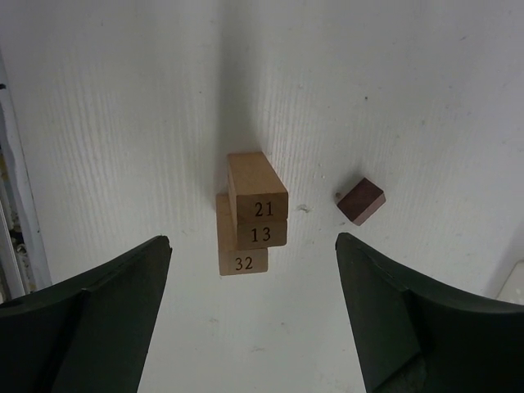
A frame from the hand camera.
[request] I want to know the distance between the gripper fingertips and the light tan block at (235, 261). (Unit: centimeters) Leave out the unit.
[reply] 1.8
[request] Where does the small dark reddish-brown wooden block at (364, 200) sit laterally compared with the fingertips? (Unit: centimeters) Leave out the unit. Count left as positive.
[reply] -7.5
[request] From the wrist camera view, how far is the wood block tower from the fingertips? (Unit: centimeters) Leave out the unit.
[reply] 0.9
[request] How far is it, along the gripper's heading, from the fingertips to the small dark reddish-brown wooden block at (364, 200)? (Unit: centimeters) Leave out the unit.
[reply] 6.1
